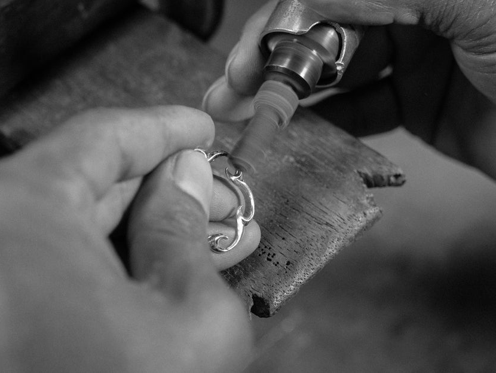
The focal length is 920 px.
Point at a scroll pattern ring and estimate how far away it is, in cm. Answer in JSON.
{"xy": [241, 210], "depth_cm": 22.1}
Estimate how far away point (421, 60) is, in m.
0.306
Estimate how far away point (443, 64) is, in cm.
30.1
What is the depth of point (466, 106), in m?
0.299
